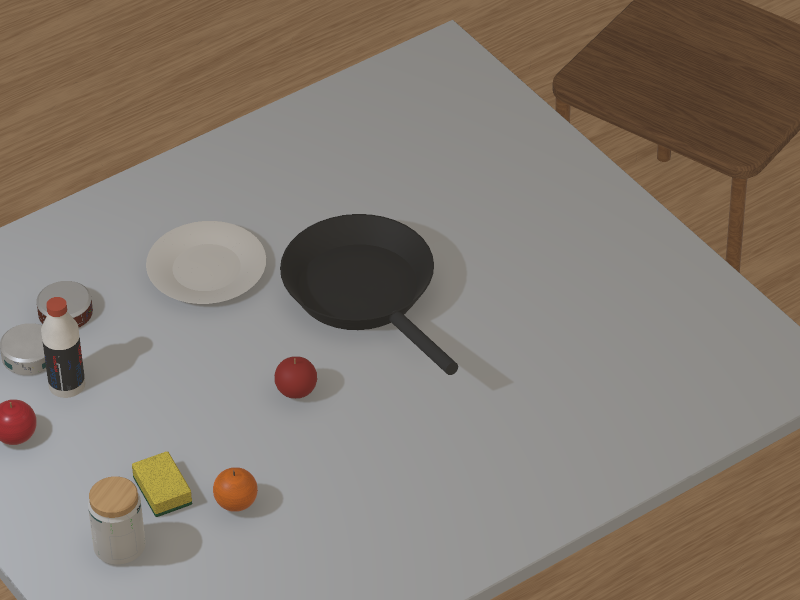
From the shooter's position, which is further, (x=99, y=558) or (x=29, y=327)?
(x=29, y=327)

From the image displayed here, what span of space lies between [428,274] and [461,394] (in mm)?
233

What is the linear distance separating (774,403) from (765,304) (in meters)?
0.213

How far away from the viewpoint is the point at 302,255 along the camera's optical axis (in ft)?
16.183

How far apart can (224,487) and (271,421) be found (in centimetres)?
19.8

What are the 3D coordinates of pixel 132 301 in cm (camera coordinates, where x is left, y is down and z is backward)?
(41.8, 0.2, -489.3)

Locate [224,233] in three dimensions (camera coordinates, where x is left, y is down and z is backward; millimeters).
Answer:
(279, -106, -4983)

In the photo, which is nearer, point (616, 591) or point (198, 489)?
point (198, 489)

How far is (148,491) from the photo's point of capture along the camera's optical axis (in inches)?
179.71

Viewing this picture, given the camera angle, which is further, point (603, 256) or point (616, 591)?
point (616, 591)

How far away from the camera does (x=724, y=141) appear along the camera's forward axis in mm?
5639

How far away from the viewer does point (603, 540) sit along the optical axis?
5.573 m

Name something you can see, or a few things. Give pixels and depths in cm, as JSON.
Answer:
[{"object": "plate", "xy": [206, 262], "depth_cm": 494.7}, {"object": "bottle", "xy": [62, 350], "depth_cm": 467.5}]

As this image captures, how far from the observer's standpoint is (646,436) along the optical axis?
466.8 centimetres

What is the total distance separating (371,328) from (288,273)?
0.164 m

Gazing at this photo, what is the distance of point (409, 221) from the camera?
5013mm

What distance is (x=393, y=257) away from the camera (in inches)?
194.81

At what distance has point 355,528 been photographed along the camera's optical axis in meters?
4.548
